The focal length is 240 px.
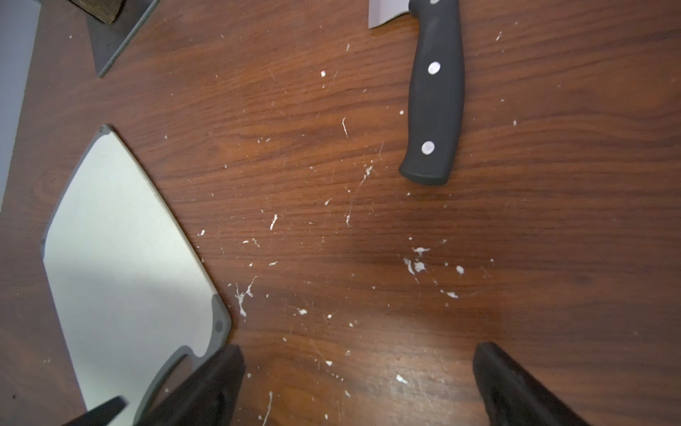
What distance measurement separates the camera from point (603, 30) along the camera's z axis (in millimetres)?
137

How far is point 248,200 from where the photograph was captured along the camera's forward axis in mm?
217

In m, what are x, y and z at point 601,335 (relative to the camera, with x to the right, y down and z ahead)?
(0.126, 0.056, 0.119)

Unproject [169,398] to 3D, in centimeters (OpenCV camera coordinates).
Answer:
(-5.2, 5.0, 7.0)

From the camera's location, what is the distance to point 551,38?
147 millimetres

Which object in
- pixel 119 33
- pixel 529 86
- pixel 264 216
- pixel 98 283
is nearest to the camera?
pixel 529 86

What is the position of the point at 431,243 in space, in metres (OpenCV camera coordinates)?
(0.054, 0.018, 0.154)

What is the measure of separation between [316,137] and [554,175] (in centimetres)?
16.2

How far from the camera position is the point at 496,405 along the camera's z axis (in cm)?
7.7

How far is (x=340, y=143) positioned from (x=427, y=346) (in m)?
0.14

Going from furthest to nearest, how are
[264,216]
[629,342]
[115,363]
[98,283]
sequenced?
[98,283]
[115,363]
[264,216]
[629,342]

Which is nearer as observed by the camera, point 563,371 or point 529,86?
point 563,371

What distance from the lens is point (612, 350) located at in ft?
0.38

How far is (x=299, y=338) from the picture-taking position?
0.18 m

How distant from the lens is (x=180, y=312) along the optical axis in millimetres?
228

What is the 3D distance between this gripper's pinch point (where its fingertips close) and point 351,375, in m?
0.08

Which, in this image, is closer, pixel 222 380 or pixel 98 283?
pixel 222 380

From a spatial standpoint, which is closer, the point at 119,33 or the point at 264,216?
the point at 264,216

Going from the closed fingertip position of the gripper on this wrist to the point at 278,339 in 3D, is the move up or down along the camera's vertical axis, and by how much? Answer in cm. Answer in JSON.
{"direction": "down", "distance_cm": 4.0}

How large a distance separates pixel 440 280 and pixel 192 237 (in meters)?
0.23

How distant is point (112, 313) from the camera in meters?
0.27

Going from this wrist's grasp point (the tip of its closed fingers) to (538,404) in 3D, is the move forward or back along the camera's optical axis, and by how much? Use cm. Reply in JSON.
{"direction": "back", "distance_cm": 3.7}

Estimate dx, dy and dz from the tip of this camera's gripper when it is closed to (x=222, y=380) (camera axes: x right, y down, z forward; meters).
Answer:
(-0.046, 0.006, -0.008)

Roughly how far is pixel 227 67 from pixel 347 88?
0.15 metres

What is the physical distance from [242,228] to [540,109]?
0.23 metres

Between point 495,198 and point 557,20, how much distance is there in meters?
0.11

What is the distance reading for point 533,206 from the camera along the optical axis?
0.14 metres
